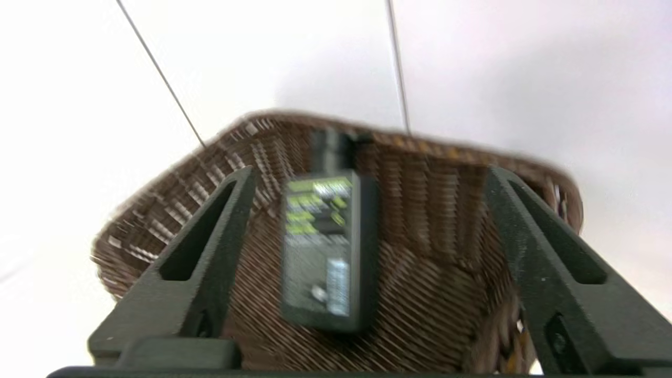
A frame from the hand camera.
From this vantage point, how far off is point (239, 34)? 31.2 cm.
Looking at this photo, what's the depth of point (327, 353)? 24.0 cm.
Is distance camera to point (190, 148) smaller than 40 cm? No.
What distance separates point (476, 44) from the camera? 18.3 cm.
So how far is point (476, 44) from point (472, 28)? 0.9 cm.
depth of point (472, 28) 17.9 cm.
